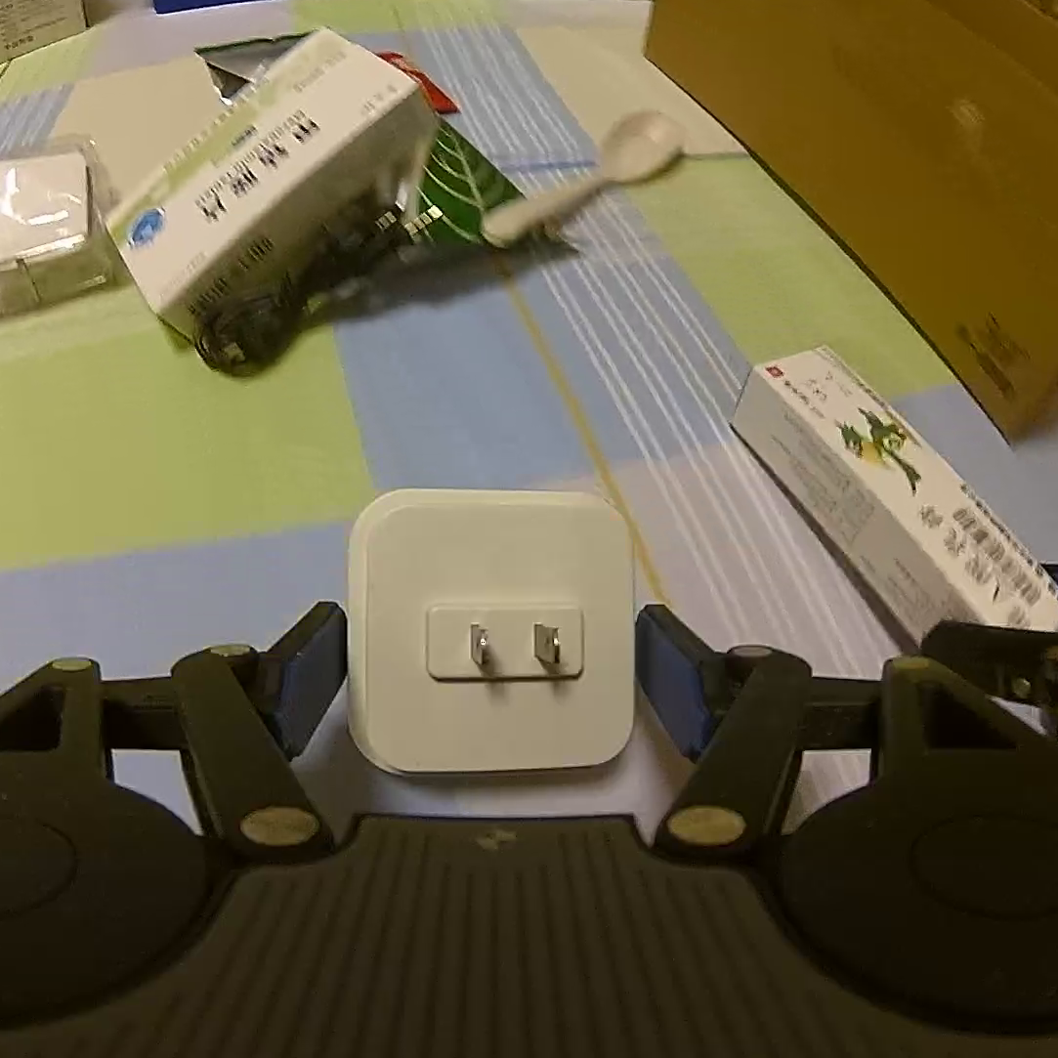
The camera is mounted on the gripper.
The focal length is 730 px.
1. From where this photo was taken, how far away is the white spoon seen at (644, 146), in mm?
341mm
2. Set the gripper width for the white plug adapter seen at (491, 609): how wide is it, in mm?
54mm
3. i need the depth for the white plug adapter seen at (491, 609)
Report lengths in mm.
132mm
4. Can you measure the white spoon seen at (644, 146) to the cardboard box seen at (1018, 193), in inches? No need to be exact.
7in
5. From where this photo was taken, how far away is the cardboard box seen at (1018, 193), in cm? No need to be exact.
21cm
